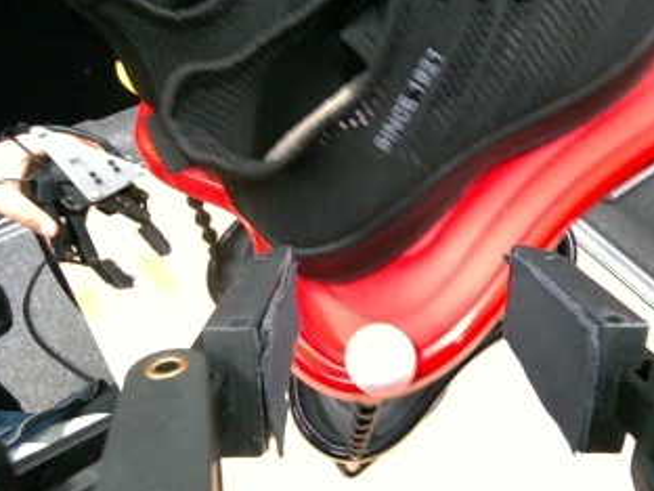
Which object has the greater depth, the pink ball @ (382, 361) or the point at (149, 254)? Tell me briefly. The point at (149, 254) is farther.
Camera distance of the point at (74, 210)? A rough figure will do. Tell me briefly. Looks like 45 cm.
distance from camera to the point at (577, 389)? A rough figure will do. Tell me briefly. It's about 7 cm away.
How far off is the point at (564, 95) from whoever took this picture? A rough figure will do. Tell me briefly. I'd say 19 cm.
